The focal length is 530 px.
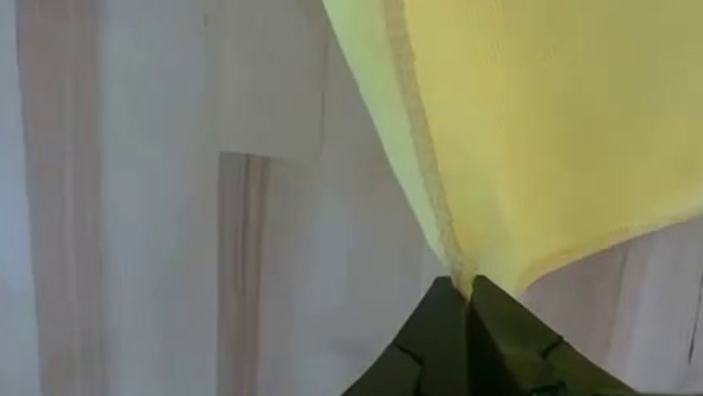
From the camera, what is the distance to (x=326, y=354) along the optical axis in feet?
0.76

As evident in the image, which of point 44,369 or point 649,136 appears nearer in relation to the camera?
point 649,136

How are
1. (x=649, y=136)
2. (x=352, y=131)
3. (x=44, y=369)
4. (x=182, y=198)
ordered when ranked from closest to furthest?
(x=649, y=136)
(x=352, y=131)
(x=182, y=198)
(x=44, y=369)

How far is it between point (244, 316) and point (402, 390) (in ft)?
0.61

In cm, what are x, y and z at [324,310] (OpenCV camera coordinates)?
(-1.1, 4.8, 22.7)

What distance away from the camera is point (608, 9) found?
0.578 ft

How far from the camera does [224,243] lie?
23.2 centimetres

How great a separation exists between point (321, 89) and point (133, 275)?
0.12m

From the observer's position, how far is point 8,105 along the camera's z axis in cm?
24.3

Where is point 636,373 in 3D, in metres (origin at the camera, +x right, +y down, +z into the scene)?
(0.115, 0.071, 0.202)

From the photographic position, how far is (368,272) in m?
0.22

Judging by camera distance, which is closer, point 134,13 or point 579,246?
point 579,246

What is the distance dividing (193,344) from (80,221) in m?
0.07

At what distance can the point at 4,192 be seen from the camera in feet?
0.83

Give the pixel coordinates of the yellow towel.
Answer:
(468, 261)

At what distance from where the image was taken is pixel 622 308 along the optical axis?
0.654ft

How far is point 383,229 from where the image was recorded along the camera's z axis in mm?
215

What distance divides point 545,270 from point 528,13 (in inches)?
3.72
